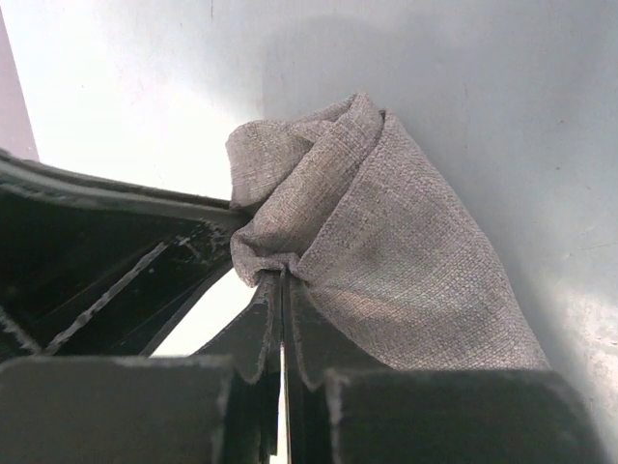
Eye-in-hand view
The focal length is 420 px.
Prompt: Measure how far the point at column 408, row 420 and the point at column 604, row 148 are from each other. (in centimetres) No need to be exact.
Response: 10 cm

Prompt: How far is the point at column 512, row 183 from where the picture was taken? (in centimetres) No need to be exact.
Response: 12 cm

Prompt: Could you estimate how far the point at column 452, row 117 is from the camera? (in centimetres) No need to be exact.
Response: 13 cm

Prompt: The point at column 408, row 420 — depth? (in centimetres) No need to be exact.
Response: 3 cm

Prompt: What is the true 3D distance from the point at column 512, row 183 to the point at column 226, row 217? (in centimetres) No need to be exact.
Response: 9 cm

